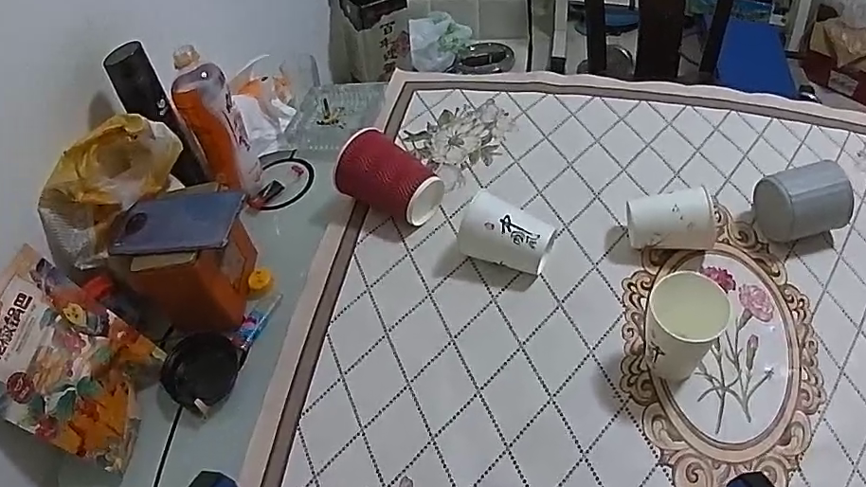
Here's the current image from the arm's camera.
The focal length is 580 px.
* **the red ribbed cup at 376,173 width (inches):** 2.9
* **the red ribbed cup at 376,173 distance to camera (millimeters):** 620
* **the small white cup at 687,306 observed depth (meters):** 0.472
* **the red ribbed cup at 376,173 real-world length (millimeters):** 123
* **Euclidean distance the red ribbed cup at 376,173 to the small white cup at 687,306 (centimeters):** 35.4
